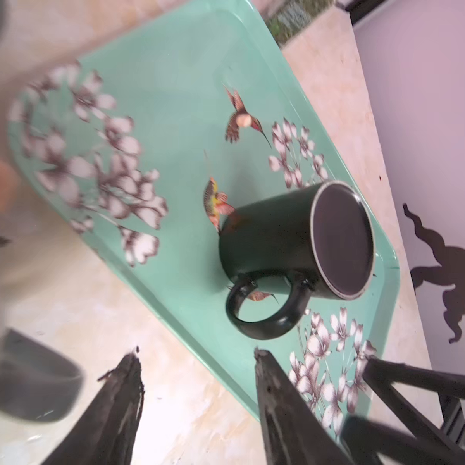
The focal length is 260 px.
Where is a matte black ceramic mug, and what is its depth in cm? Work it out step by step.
Pixel: (298, 239)
Opposite edges: (277, 197), (308, 300)
Span in the image = √((308 − 277)² + (300 − 197)²) = 108 px
Physical span ≈ 7.2 cm
Distance from the camera = focal length × physical span ÷ span in the image = 260 × 7.2 ÷ 108 = 17.3 cm
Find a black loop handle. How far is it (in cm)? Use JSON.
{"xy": [274, 326], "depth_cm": 16.7}
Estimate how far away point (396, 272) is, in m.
0.396
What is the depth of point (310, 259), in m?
0.167
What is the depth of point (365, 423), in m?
0.119
